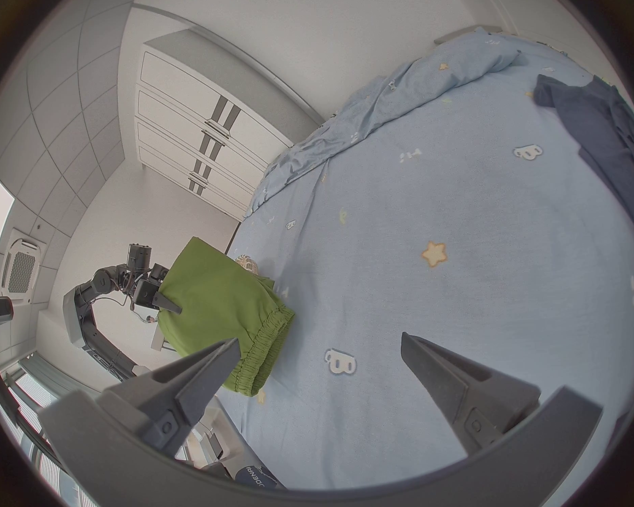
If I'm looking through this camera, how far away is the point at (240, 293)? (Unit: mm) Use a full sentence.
The range from the camera to the point at (240, 293) is 311 millimetres.
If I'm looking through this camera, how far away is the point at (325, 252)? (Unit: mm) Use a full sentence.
The range from the camera to the point at (325, 252) is 381 millimetres.
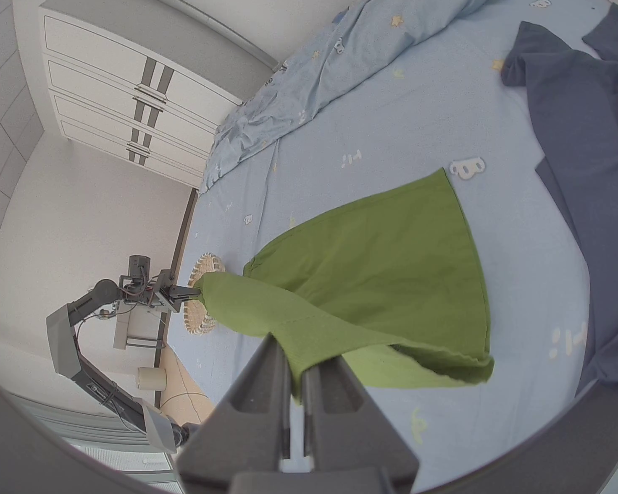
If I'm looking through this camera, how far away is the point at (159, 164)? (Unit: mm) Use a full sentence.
The range from the camera to the point at (159, 164) is 1868 millimetres.
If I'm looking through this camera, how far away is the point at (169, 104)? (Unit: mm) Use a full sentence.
The range from the camera to the point at (169, 104) is 1111 millimetres.
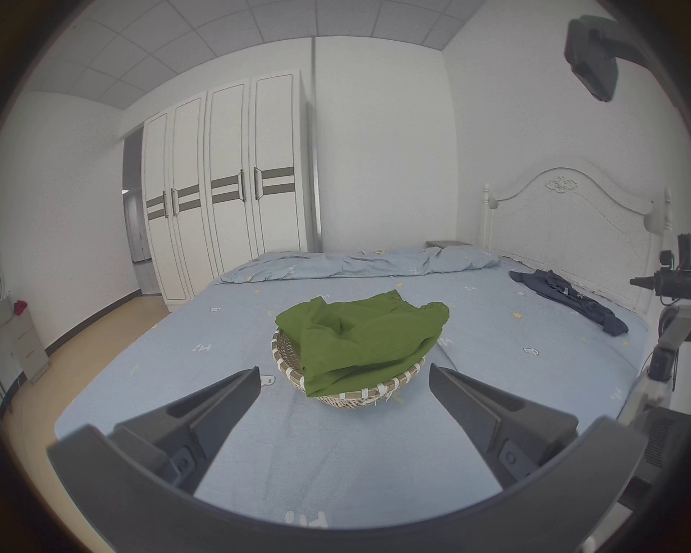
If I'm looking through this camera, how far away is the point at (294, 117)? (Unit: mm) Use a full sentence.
The range from the camera to the point at (294, 117) is 1089 millimetres.
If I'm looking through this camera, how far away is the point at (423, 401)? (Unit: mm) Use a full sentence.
The range from the camera to the point at (423, 401) is 264 millimetres.
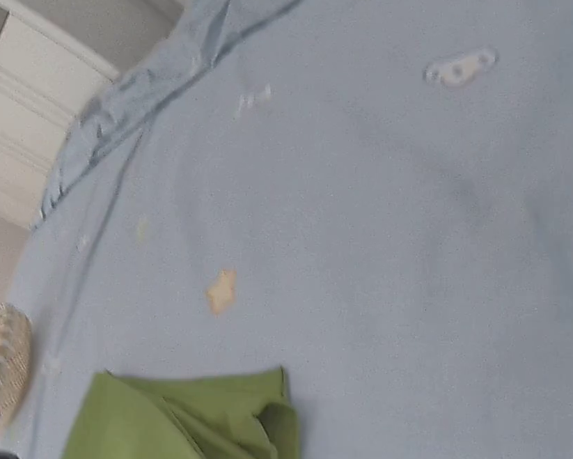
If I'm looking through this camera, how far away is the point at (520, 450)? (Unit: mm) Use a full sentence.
The range from the camera to the point at (520, 450) is 112 millimetres.
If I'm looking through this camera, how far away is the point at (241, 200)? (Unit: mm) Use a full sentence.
The range from the camera to the point at (241, 200) is 325 millimetres.
